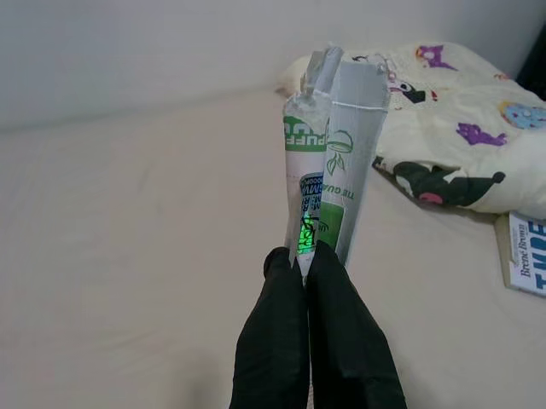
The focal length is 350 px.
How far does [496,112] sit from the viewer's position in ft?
2.633

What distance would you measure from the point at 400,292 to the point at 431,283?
0.051m

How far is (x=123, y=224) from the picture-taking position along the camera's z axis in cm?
56.3

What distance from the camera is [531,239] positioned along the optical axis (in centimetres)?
53.8

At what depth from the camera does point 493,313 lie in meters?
0.464

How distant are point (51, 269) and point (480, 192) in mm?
653

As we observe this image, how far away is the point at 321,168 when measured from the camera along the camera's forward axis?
9.7cm

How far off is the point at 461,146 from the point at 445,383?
446mm

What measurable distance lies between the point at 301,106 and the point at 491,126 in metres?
0.823

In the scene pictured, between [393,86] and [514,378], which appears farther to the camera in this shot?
[393,86]

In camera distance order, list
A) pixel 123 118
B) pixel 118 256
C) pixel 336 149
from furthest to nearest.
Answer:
pixel 123 118
pixel 118 256
pixel 336 149

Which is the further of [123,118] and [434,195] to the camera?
[123,118]

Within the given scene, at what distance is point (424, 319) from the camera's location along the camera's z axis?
0.455 metres

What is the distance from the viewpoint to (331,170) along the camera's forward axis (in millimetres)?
104

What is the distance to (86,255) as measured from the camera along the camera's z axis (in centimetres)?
51.4

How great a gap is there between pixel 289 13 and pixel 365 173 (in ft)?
2.823

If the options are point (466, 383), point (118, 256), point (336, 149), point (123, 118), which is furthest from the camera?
point (123, 118)

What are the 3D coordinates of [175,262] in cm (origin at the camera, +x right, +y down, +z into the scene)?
(-14.7, 8.8, 51.0)

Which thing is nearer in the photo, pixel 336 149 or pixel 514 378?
pixel 336 149

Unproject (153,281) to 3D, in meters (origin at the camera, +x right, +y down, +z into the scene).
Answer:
(-0.171, 0.110, 0.485)

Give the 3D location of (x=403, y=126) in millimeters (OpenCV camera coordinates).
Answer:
(250, -149, 681)

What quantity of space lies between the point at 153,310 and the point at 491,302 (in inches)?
17.98

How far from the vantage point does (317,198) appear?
97mm
